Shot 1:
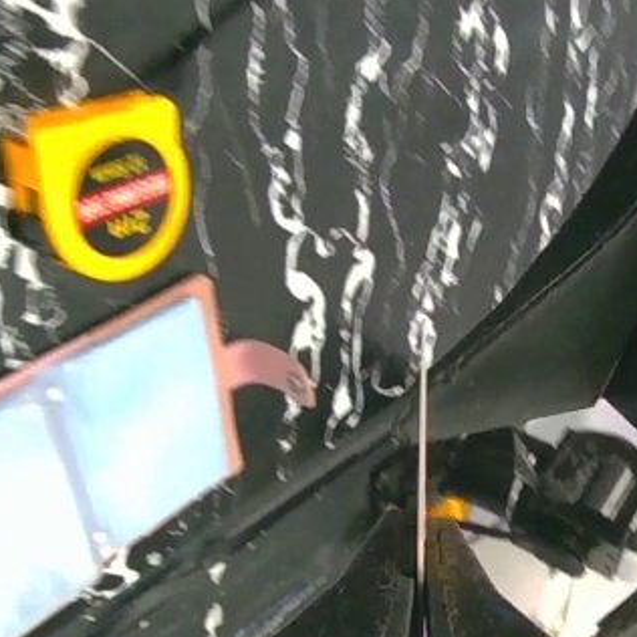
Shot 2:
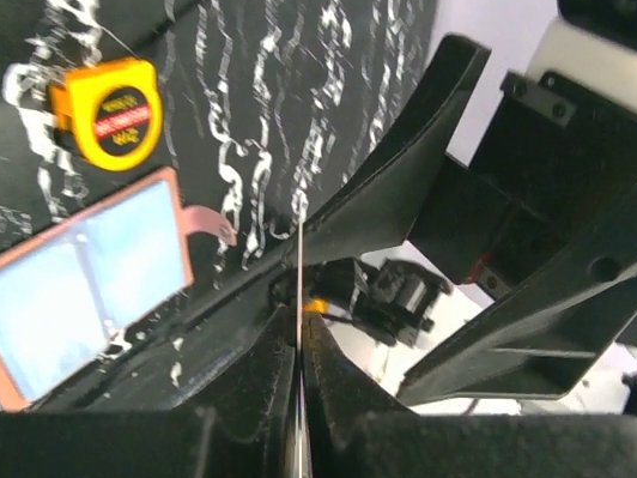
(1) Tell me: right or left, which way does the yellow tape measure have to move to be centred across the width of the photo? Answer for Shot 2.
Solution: right
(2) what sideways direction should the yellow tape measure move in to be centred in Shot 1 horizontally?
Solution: right
